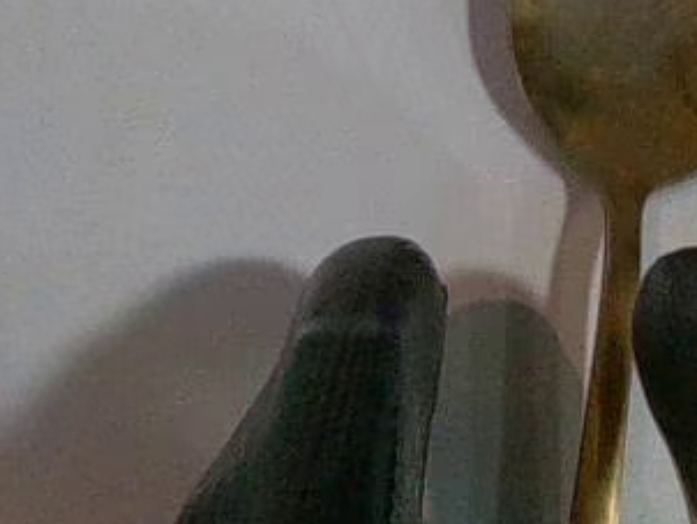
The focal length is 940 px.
The scene depth at the spot at 559,384 is 11cm.
The scene depth at the spot at 490,169 is 12cm.
The scene depth at the spot at 38,472 is 11cm.
The scene depth at the spot at 178,257 is 11cm.
